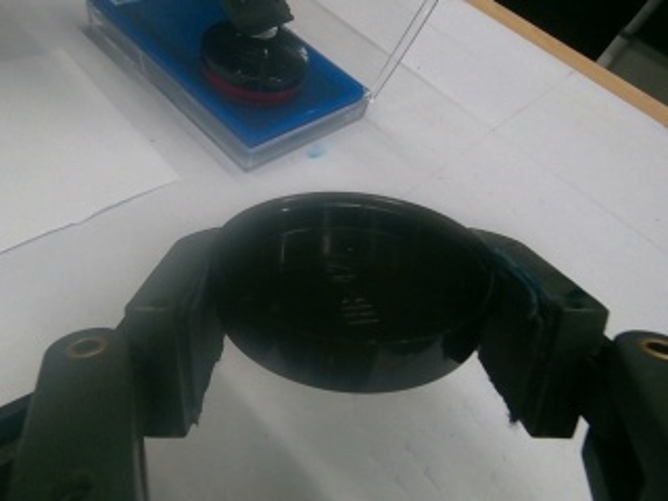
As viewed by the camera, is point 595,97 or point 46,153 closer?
point 46,153

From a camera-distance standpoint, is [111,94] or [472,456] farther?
[111,94]

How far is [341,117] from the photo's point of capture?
240 millimetres

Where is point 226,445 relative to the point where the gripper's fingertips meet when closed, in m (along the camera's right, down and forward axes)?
(-0.035, 0.053, 0.023)

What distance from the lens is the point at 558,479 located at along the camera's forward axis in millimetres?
160

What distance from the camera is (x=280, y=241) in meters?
0.09

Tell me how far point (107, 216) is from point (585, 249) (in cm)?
22.9

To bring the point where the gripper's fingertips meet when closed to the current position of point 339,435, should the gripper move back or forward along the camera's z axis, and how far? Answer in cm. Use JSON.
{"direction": "forward", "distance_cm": 3.5}

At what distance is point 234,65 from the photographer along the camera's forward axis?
0.665ft

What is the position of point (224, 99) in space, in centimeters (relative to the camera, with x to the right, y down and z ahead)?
(-5.2, -7.2, 21.1)

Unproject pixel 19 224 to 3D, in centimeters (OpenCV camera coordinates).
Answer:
(-11.6, -1.0, 16.0)

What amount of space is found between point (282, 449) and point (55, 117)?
17.2 centimetres

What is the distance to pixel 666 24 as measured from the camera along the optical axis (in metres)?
1.30

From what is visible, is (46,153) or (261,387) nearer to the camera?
(261,387)

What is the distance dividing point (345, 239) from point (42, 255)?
12.2cm

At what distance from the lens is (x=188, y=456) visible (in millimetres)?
131

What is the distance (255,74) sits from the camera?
0.667 feet

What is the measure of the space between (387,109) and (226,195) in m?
0.12

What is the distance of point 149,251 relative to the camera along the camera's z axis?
0.17 meters

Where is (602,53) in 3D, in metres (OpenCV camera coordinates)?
(0.823, -0.608, 1.435)

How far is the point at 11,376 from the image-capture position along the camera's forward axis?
0.13 m

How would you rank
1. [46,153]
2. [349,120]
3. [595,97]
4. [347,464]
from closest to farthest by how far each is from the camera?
[347,464], [46,153], [349,120], [595,97]

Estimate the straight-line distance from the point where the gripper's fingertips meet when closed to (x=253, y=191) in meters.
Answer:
0.10

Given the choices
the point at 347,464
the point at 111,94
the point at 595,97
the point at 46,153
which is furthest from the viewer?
the point at 595,97

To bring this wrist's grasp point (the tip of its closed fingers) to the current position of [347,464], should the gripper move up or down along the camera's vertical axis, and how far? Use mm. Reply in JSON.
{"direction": "down", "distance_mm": 61}

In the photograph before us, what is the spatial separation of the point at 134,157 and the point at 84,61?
74mm

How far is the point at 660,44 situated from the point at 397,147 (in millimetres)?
1502
